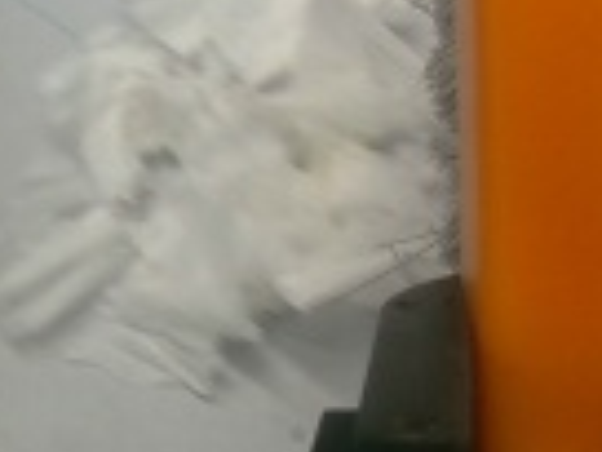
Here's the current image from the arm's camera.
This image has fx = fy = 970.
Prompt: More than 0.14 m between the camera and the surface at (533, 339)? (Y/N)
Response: N

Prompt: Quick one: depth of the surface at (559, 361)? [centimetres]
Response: Its depth is about 8.7 cm.

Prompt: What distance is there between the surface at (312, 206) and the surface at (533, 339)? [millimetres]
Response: roughly 158 mm

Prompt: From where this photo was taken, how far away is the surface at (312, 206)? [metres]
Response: I'd estimate 0.244 m.

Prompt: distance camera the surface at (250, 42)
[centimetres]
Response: Somewhere near 27.5 cm.

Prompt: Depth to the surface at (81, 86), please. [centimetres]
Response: I'd estimate 29.2 cm.

